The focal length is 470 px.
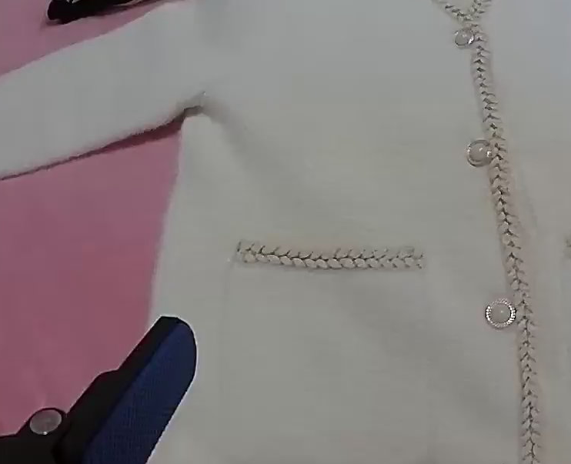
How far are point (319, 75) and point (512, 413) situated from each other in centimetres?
33.7

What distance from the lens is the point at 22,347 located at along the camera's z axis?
0.418 m

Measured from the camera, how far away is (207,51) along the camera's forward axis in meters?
0.469

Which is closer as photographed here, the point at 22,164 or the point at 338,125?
the point at 338,125

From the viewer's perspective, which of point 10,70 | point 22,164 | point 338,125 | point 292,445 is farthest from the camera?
point 10,70

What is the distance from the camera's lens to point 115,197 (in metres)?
0.448

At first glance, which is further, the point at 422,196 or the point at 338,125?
the point at 338,125

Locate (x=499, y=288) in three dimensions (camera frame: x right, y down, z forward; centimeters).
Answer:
(15.9, 4.5, 33.0)

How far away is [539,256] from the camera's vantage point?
12.96 inches

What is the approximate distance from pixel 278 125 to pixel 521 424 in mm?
321

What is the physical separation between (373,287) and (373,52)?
22.5cm

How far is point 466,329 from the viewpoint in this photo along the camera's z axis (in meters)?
0.328

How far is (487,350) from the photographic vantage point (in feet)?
1.047

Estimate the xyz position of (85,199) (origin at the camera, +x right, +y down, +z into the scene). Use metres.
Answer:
(-0.207, -0.028, 0.457)

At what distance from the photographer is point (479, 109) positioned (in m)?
0.380

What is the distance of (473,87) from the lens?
0.388 metres

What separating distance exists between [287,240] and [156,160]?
0.164 m

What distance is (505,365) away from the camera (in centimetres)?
31.2

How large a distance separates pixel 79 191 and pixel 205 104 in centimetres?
16.1

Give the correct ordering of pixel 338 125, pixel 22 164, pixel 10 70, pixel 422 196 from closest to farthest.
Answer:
pixel 422 196 → pixel 338 125 → pixel 22 164 → pixel 10 70

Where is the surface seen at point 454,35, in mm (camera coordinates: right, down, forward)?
(159, -191, 411)

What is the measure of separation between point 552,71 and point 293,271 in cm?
30.1
